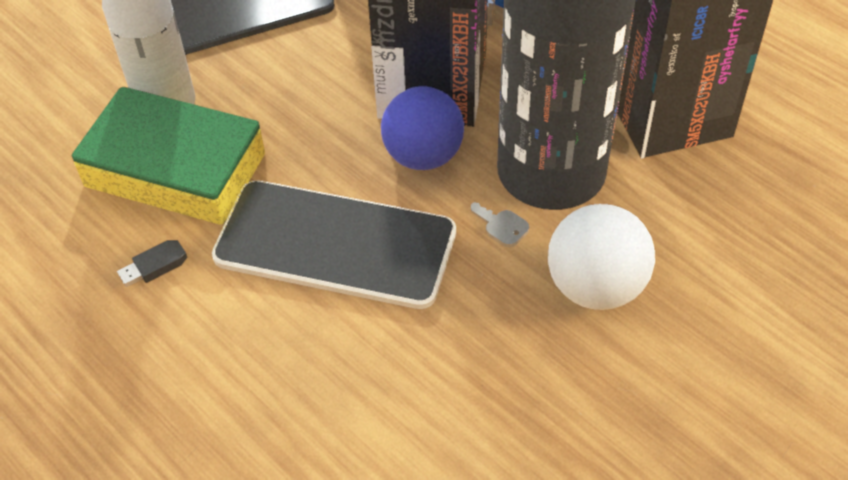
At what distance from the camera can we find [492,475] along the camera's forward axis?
2.101ft

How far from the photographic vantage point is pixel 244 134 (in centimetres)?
76.0

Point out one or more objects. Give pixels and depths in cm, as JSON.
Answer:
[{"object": "key", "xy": [502, 225], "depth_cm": 74.5}, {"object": "ball", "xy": [422, 128], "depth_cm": 73.7}]

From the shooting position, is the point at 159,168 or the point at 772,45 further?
the point at 772,45

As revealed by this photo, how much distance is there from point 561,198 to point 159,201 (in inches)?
10.62

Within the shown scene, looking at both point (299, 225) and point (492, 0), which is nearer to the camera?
point (299, 225)

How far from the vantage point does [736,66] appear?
731 millimetres

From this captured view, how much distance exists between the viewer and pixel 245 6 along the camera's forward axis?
87.5 cm

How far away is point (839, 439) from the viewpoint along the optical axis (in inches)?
25.55

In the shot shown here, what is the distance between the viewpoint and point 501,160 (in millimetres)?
755

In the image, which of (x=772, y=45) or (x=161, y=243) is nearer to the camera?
(x=161, y=243)

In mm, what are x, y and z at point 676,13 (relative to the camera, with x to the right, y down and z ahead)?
(152, -137, 677)

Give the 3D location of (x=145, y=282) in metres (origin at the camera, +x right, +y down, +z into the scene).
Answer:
(-0.180, 0.027, 0.726)

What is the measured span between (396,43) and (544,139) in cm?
12.5

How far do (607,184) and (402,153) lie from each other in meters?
0.143

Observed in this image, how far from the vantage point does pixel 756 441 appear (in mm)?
649

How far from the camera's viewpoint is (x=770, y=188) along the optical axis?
2.503 ft

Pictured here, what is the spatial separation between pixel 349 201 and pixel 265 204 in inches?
2.22
